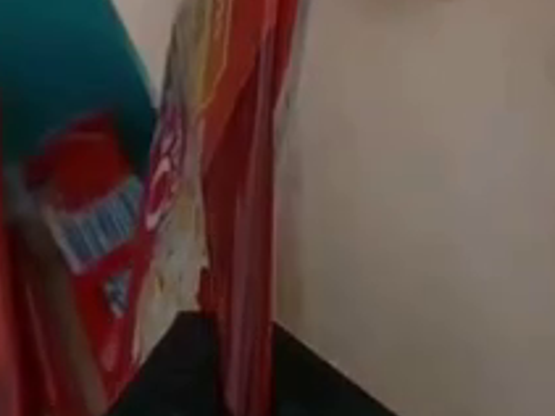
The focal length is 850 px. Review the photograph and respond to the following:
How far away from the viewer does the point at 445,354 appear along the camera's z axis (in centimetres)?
28.7

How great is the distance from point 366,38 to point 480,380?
0.480ft

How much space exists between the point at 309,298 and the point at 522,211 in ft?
0.255

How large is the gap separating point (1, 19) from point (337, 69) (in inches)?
5.32

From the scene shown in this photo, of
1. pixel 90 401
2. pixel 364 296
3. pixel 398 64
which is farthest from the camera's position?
pixel 398 64

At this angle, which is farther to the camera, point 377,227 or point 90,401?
point 377,227

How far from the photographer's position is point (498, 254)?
0.298 meters

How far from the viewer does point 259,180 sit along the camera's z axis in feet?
0.309

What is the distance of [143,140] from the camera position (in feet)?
1.046

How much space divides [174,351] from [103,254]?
0.667 ft

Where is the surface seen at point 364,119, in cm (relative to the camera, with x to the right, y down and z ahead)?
(3.2, -3.4, 33.7)

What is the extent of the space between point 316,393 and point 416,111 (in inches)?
10.22

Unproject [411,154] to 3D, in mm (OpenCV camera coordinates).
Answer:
(48, -20, 324)

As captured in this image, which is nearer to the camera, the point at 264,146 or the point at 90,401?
the point at 264,146

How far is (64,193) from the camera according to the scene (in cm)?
31.0

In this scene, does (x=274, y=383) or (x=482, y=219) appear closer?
(x=274, y=383)

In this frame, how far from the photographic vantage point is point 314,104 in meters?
0.347

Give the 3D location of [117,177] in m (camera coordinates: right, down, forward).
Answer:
(-0.059, -0.011, 0.307)

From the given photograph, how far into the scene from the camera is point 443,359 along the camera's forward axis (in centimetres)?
28.6

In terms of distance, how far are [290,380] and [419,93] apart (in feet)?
0.858

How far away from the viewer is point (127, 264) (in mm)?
283

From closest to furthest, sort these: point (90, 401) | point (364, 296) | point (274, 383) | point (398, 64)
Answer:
1. point (274, 383)
2. point (90, 401)
3. point (364, 296)
4. point (398, 64)

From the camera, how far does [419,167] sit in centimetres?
32.1
